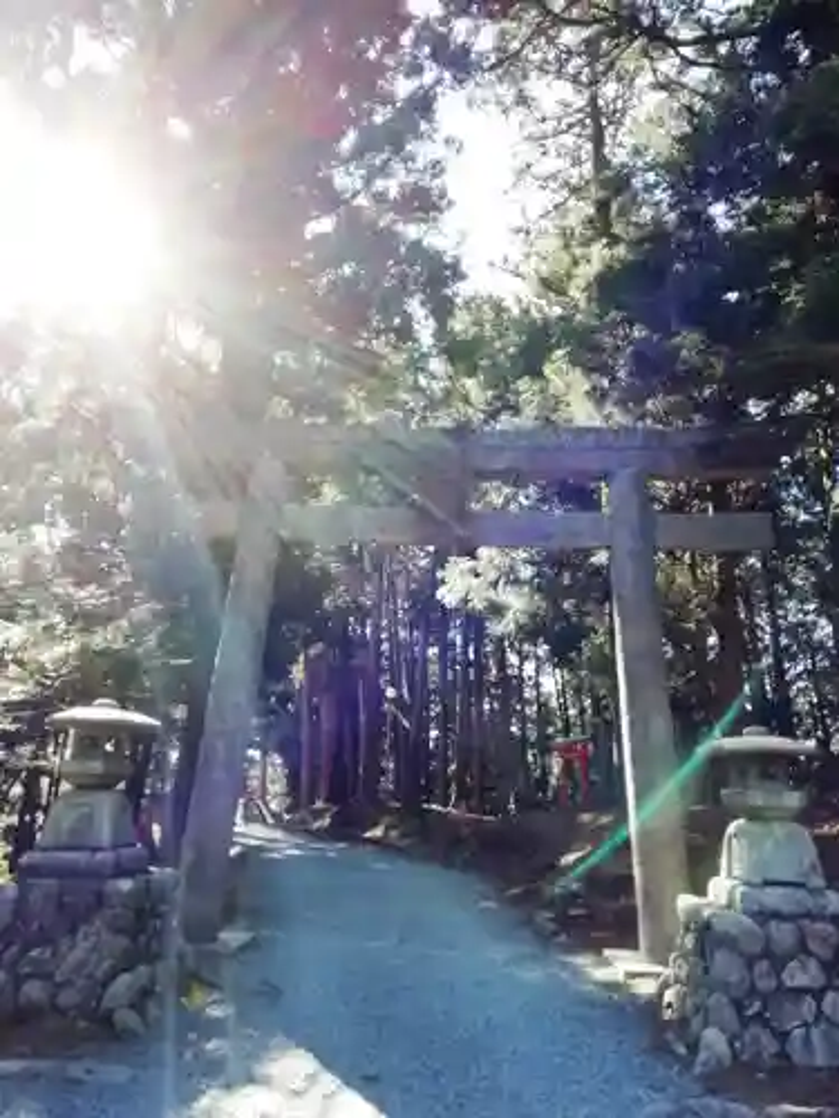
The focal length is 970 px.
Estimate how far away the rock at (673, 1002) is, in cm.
498.8
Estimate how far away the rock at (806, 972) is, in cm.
434.0
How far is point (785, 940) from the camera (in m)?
4.379
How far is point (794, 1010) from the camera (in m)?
4.344
